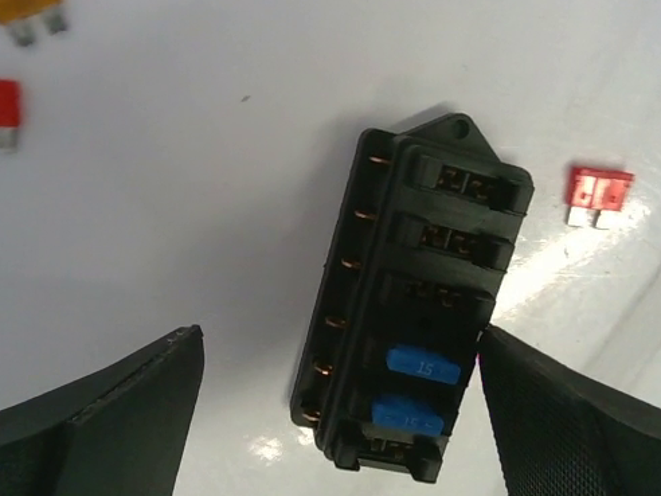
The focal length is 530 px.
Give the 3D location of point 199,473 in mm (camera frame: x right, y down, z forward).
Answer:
(-44, 76, 174)

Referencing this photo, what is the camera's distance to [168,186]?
15.4 cm

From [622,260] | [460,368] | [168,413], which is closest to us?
[168,413]

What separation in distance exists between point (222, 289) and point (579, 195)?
115mm

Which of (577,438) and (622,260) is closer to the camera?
(577,438)

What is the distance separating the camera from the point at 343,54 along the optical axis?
15.1 centimetres

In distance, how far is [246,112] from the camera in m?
0.152

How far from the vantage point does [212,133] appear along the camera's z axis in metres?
0.152

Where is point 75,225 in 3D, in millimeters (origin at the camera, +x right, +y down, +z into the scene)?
(-74, -7, 154)

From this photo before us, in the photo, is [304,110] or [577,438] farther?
[304,110]

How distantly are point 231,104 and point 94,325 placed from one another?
0.079 metres

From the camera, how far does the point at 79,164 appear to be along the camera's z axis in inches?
5.93

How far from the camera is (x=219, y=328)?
0.540 feet

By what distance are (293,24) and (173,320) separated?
0.307 feet

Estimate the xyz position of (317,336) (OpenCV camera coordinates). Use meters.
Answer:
(-0.004, 0.026, 0.152)

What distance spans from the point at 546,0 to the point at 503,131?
38 mm

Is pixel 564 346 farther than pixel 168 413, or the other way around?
pixel 564 346

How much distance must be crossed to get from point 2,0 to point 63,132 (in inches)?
1.36

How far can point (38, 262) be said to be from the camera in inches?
6.11

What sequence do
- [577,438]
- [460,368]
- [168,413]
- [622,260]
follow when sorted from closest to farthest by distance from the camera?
[577,438] → [168,413] → [460,368] → [622,260]

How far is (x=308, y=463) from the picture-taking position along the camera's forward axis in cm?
17.7

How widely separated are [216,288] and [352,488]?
8.6 centimetres

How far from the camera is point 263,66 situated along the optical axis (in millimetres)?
150
